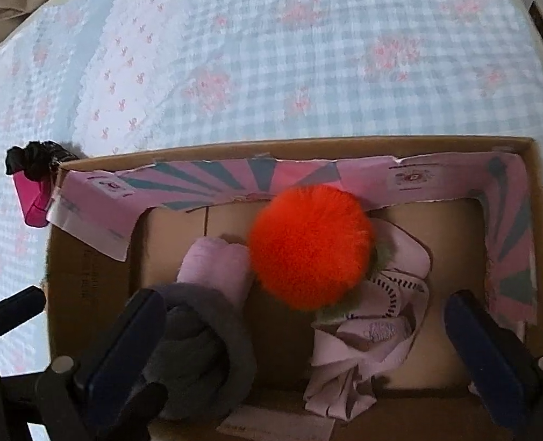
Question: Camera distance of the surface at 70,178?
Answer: Roughly 21.9 centimeters from the viewpoint.

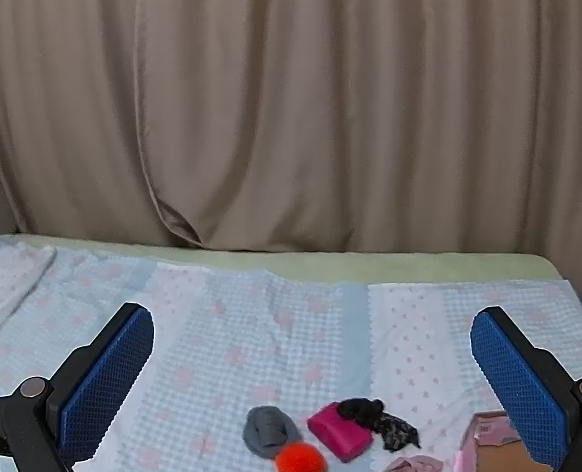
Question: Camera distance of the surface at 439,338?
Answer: Roughly 73.5 centimeters from the viewpoint.

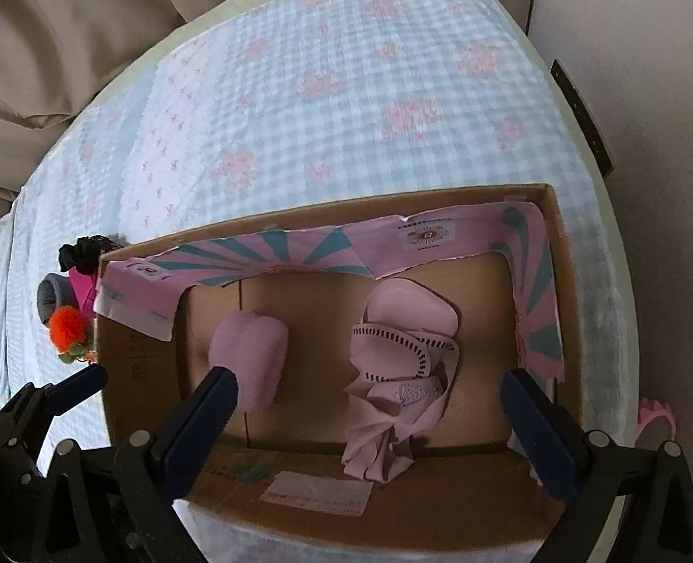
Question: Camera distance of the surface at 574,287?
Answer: Roughly 9.7 centimeters from the viewpoint.

